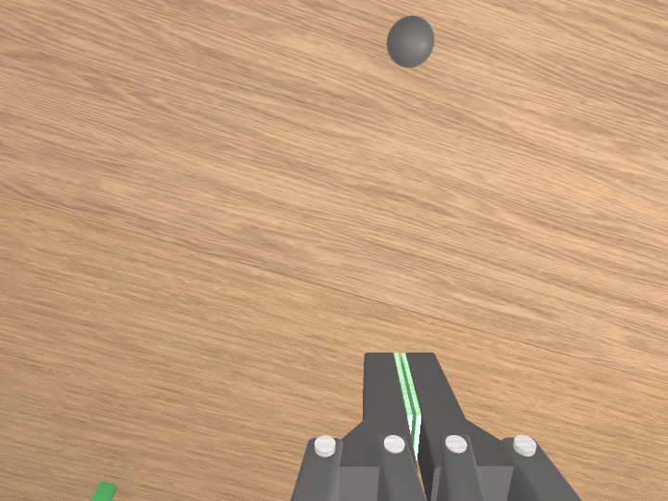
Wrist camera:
**Question:** Please compare the ball at (410, 41) and the spot at pixel (484, 388) and say which is nearer to the camera.
**Answer:** The ball at (410, 41).

**Question:** Give me the range from the camera to the spot at pixel (49, 482).
**Answer:** 148.5 cm.

**Question:** Distance from camera: which is greater, the spot at pixel (281, 261) or the spot at pixel (110, 325)?
**Answer:** The spot at pixel (110, 325).

**Question:** i need the depth for the spot at pixel (110, 72)
**Answer:** 40.2 cm.

**Question:** Estimate the distance from the camera to the spot at pixel (663, 436).
**Answer:** 138.0 cm.

